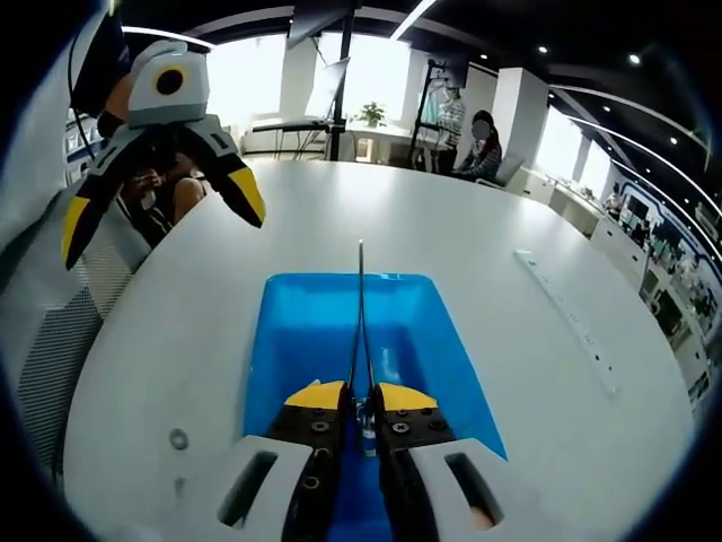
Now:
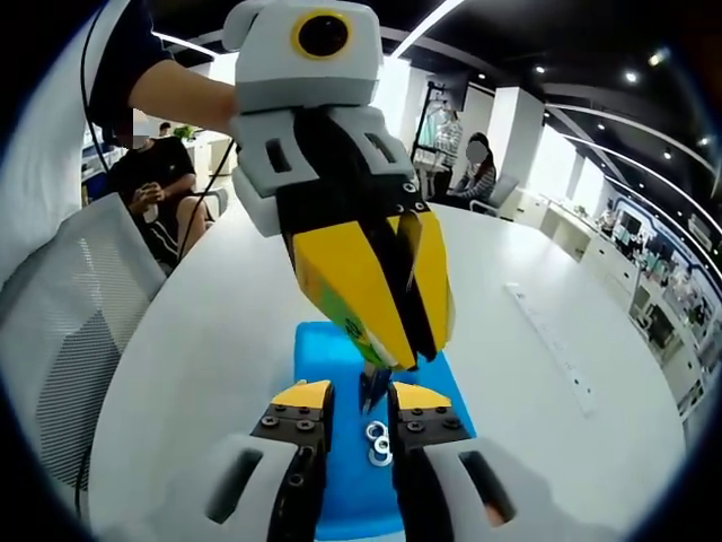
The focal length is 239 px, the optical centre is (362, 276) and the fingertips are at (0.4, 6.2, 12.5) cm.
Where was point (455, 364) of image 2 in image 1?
[461, 326]
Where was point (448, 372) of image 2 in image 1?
[454, 334]
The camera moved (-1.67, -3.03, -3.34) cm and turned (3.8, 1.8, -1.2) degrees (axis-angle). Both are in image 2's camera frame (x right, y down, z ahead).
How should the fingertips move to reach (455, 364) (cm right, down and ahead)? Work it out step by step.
In image 1: (461, 326)
Lens distortion: too large to triangulate
Depth ≈ 24.1 cm
Right of the camera ≈ 10.4 cm
Down from the camera ≈ 9.8 cm
From the fingertips = (right, down, depth) - fingertips = (10.4, 9.8, 24.1) - (0.4, 6.2, 12.5) = (10.0, 3.6, 11.6) cm
Would the fingertips close on that exact spot? no
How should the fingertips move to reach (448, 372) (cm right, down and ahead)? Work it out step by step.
In image 1: (454, 334)
Lens distortion: too large to triangulate
Depth ≈ 17.2 cm
Right of the camera ≈ 6.9 cm
Down from the camera ≈ 7.6 cm
From the fingertips = (right, down, depth) - fingertips = (6.9, 7.6, 17.2) - (0.4, 6.2, 12.5) = (6.5, 1.4, 4.7) cm
Would the fingertips close on that exact spot? no
